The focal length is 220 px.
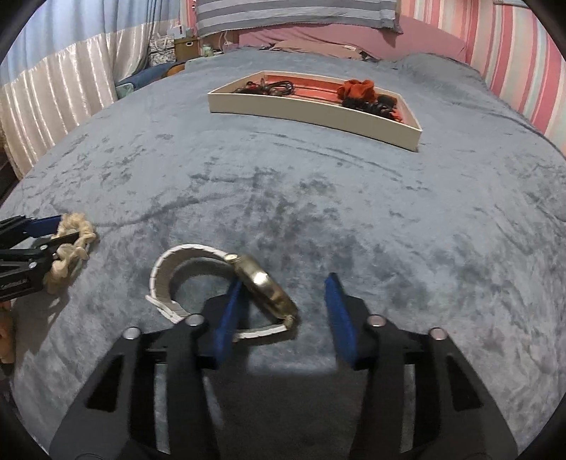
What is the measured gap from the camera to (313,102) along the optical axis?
260 mm

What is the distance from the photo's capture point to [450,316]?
0.111 meters

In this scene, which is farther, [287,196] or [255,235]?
[287,196]

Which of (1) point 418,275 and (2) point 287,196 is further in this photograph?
(2) point 287,196

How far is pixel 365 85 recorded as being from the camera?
1.093 feet

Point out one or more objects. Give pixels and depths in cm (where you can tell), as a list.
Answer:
- bed (318, 39): 125.9 cm
- white band (219, 282)

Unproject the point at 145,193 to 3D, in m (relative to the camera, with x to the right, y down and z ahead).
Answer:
(-0.129, -0.030, 0.177)

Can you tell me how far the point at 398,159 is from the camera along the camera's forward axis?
0.234 m

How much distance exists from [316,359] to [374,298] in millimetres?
53

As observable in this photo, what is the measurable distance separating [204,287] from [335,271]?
83 millimetres

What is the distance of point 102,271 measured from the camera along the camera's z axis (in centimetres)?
12.0

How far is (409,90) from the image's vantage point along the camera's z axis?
59.8cm

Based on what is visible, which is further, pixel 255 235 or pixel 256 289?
pixel 255 235

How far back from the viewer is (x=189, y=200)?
0.553 feet

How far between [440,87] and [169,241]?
110.9 centimetres

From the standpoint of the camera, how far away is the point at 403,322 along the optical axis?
0.112 meters

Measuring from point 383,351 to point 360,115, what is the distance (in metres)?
0.275

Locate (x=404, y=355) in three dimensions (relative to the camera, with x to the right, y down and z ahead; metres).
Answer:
(0.040, 0.043, 0.055)
